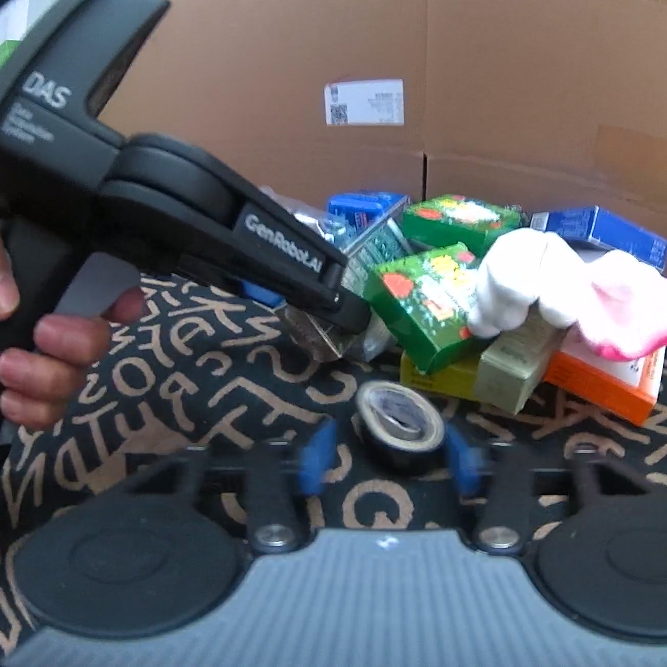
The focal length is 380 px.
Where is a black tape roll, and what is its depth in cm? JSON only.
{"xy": [400, 427], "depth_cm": 14.9}
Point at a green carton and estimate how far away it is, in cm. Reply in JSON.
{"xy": [420, 295], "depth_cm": 18.3}
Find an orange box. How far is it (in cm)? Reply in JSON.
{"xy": [623, 388], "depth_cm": 16.9}
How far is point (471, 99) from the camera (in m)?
0.26
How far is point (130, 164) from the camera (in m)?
0.07
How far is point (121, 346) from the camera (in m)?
0.21
